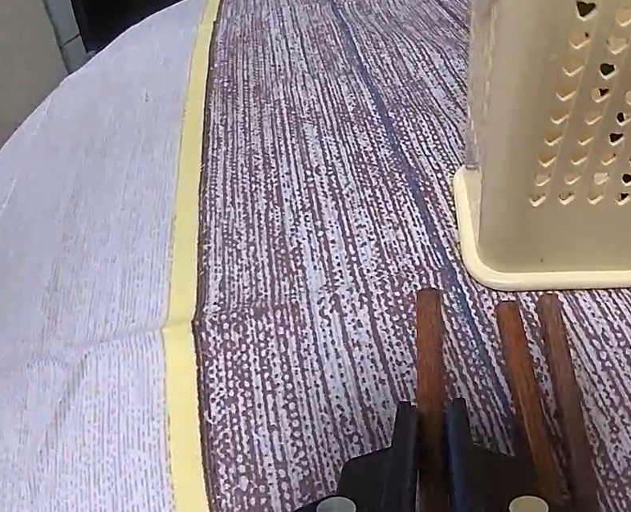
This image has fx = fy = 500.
depth from camera for the spot at (x=486, y=61) Answer: 115 mm
depth from camera for the spot at (x=227, y=8) Answer: 351 mm
depth from camera for the spot at (x=41, y=504) Answer: 125 mm
depth from camera for the spot at (x=359, y=298) Answer: 156 mm
depth from camera for the spot at (x=152, y=163) Answer: 225 mm
